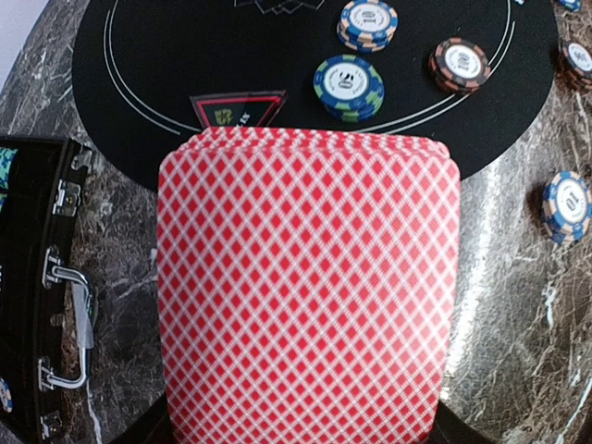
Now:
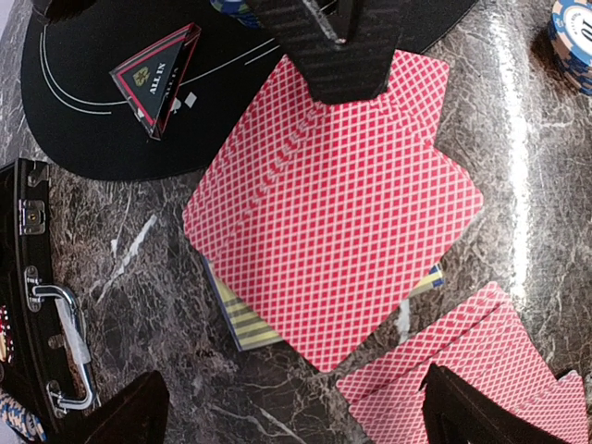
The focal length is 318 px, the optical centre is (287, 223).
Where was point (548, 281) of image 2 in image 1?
[489, 362]
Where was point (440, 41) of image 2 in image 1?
[467, 178]
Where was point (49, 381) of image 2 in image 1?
[42, 356]
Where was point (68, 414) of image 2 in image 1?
[53, 390]
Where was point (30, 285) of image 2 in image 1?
[50, 263]
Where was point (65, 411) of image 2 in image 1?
[51, 386]
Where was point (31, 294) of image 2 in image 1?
[50, 272]
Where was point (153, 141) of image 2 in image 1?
hidden
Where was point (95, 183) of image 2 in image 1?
[146, 191]
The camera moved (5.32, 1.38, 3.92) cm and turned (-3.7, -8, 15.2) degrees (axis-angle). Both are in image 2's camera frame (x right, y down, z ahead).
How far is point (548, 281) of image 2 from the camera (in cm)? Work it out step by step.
In image 1: (489, 362)
Lens distortion: too large to triangulate
Estimated depth: about 10.6 cm
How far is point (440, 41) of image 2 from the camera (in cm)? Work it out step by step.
In image 1: (467, 178)
Lens distortion: too large to triangulate
Estimated depth: about 11.8 cm
